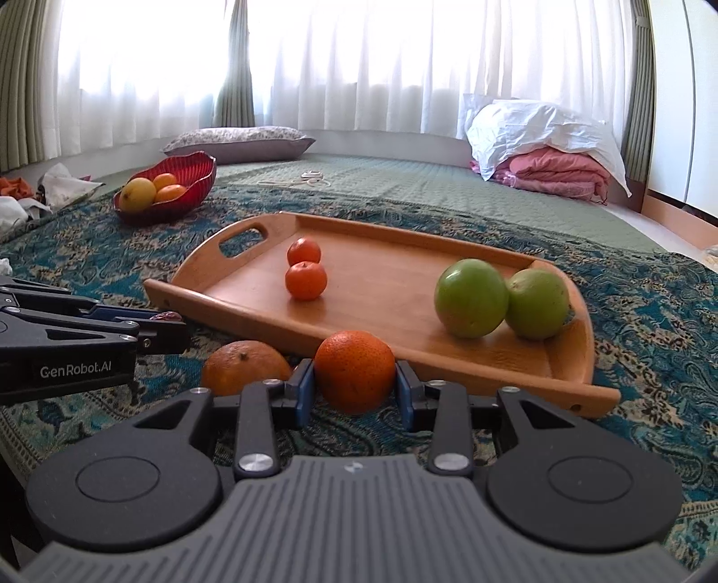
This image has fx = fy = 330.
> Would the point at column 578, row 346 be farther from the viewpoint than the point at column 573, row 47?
No
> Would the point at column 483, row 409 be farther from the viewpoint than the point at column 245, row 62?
No
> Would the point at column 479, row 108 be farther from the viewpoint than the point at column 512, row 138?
Yes
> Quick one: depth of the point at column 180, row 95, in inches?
Maybe 51.6 in.
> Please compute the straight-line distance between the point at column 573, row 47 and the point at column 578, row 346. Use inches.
About 72.4 in apart.
